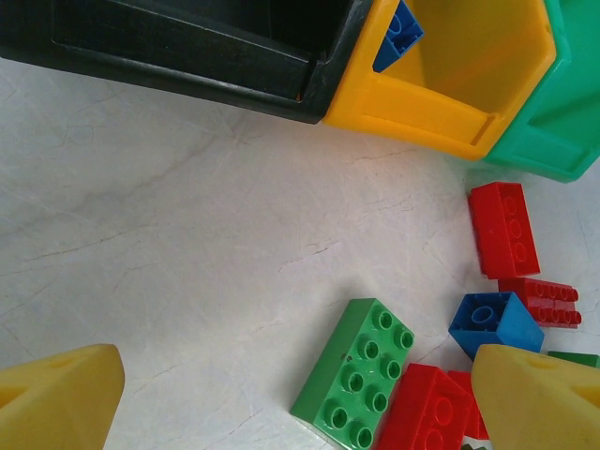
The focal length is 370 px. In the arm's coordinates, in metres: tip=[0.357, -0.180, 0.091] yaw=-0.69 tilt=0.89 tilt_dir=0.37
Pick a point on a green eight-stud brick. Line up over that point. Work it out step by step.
Green eight-stud brick: at (361, 384)
Where the gripper would land: (207, 354)
Gap right in the picture ≈ 0.062 m
Gap up in the picture ≈ -0.014 m
Picture right, in the arm's axes = (cos(yaw), sin(yaw)) = (cos(-0.69), sin(-0.69)) = (0.771, -0.637)
Picture up, in the arm's axes = (-sin(yaw), cos(yaw)) = (0.637, 0.771)
Move = gap right × picture right + gap up × picture up = 0.062 × (0.771, -0.637) + (-0.014) × (0.637, 0.771) = (0.039, -0.050) m
Goal = tip + move = (0.357, -0.180) + (0.039, -0.050) = (0.396, -0.230) m
Distance to move = √(0.039² + (-0.050)²) = 0.063 m
Lined up before the move (within 0.02 m)? 0.063 ≥ 0.02, so no
